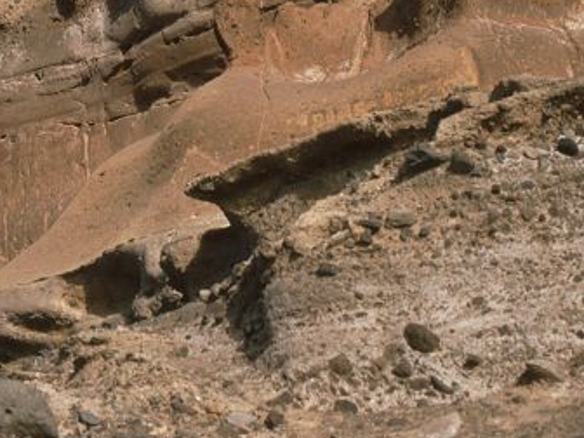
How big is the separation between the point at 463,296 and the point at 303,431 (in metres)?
1.31

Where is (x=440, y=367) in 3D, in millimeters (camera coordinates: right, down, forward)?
(809, 809, 10464)

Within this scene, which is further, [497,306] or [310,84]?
[310,84]

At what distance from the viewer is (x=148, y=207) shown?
1624 cm

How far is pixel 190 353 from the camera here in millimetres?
11896

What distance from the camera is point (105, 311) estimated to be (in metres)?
15.6

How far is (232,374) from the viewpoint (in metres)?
11.3

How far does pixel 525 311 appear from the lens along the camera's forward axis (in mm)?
10577

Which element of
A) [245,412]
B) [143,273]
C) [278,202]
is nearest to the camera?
[245,412]

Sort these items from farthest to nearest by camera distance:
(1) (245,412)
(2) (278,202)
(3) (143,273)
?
1. (3) (143,273)
2. (2) (278,202)
3. (1) (245,412)

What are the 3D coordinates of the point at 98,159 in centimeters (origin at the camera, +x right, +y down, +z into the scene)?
(-187, -58, 1833)

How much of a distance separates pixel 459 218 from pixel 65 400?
2.62 m

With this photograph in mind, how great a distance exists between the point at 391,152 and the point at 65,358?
2.54 metres

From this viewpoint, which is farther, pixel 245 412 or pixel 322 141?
pixel 322 141

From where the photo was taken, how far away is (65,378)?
445 inches

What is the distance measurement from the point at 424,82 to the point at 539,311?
457 cm

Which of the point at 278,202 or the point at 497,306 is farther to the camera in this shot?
the point at 278,202

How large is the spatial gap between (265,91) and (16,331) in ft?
9.73

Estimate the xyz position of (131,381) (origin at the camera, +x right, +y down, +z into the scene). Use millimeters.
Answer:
(-902, 911, 10717)

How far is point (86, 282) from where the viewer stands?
51.9 feet

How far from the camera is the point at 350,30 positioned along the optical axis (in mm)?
16754

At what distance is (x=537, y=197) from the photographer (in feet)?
36.6

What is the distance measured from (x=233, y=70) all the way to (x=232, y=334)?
5.61m
